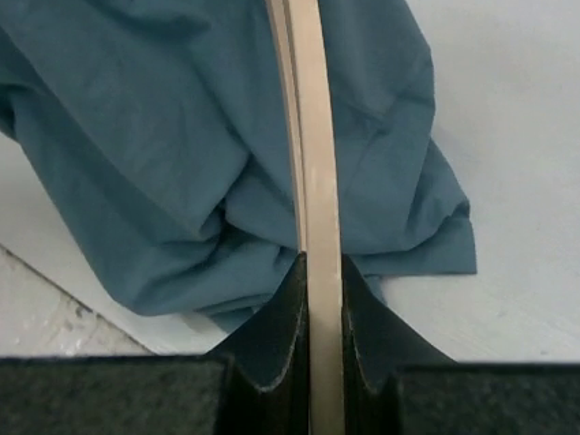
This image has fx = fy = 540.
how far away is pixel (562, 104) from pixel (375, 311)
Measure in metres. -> 0.431 m
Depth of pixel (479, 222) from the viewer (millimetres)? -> 429 mm
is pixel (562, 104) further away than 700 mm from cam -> no
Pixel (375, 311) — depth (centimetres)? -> 10.2 cm
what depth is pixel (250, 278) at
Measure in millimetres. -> 401 mm
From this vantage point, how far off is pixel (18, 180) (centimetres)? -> 57.6 cm
